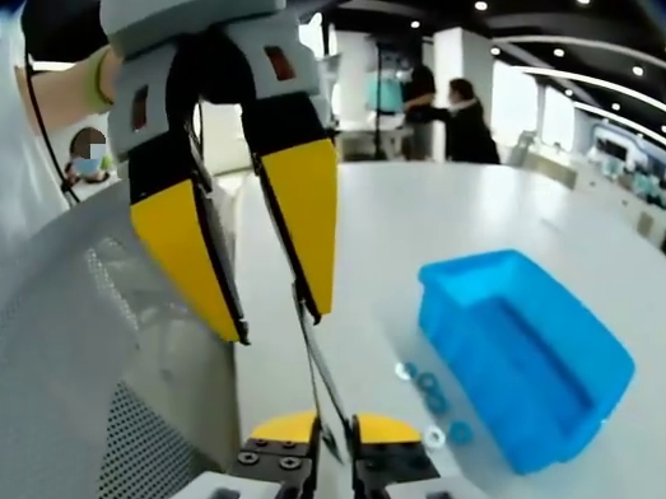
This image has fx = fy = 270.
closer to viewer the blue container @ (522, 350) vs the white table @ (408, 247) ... The blue container
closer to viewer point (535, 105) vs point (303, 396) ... Point (303, 396)
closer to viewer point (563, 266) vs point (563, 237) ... Point (563, 266)
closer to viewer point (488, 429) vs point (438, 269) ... Point (488, 429)
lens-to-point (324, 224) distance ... 72 millimeters
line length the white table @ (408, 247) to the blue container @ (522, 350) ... 192 millimeters
